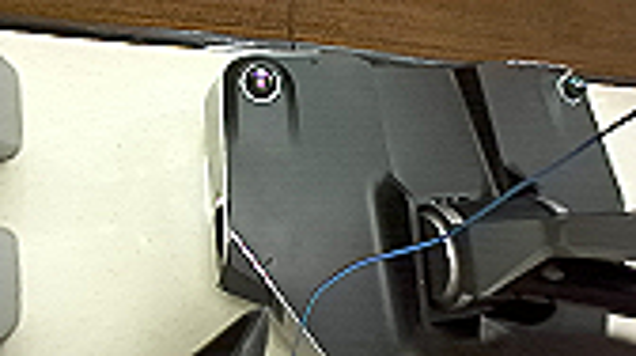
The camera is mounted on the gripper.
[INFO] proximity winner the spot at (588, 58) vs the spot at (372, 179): the spot at (372, 179)
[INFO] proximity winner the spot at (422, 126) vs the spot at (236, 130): the spot at (236, 130)
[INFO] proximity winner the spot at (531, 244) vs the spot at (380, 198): the spot at (531, 244)
